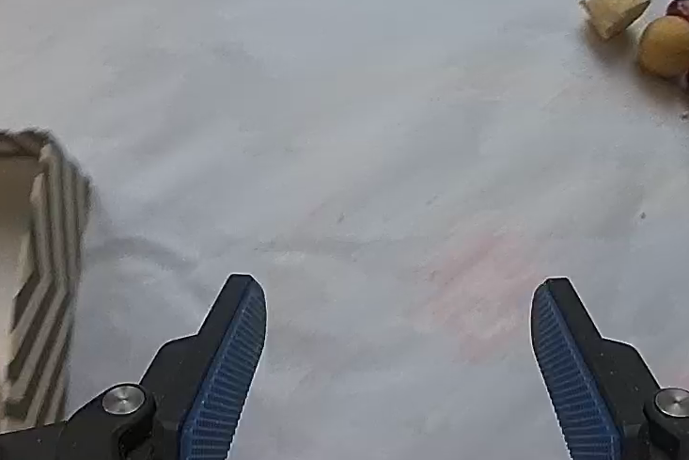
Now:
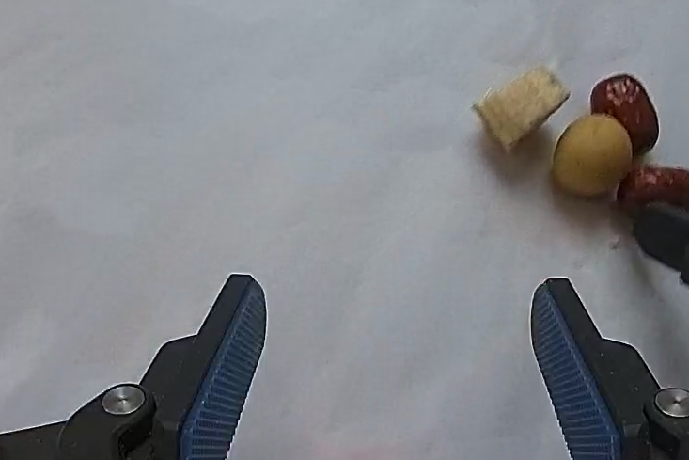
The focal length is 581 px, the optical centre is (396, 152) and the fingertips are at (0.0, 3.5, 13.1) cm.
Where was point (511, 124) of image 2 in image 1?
[609, 13]
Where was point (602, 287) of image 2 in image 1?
[675, 143]
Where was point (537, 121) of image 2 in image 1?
[628, 13]
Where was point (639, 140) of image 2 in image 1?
out of view
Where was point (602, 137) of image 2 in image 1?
[676, 28]
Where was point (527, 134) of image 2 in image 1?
[620, 24]
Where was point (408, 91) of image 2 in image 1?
out of view
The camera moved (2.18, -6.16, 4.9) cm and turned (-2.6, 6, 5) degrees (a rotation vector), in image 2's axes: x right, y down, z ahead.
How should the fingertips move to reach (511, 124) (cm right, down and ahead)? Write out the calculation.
Same point in image 1: (609, 13)
Lens distortion: too large to triangulate
Depth by eye ~ 16.8 cm
Right of the camera = (x - centre x) * depth / focal length = (511 - 396) * 16.8 / 581 = 3.3 cm
Down from the camera = (y - centre y) * depth / focal length = (124 - 152) * 16.8 / 581 = -0.8 cm
From the fingertips = (right, down, depth) - fingertips = (3.3, -0.8, 16.8) - (0.0, 3.5, 13.1) = (3.3, -4.3, 3.7) cm
Is that point where the fingertips would close? no
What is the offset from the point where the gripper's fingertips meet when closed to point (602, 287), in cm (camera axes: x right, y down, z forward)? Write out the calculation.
Same point in image 1: (675, 143)
Lens distortion: large, but it has little effect on this depth
With the camera's turn undone = (675, 143) rotated by (2.6, -6, -5) degrees = (601, 97)
Parallax in y = 97 - 287 = -190 px
Pixels from centre = 97 - 152 = -55 px
Depth = (focal length * move down - pixels from centre * move ahead) / parallax = (581 * (-6.16) - (-55) * 4.9) / (-190) = (-3578.96 - (-269.5)) / (-190) = -3309.46 / (-190) = 17.4 cm
Right of the camera ~ 6.6 cm
Down from the camera ~ 4.3 cm
From the fingertips = (right, down, depth) - fingertips = (6.6, 4.3, 17.4) - (0.0, 3.5, 13.1) = (6.6, 0.8, 4.3) cm
Is that point where the fingertips would close? no
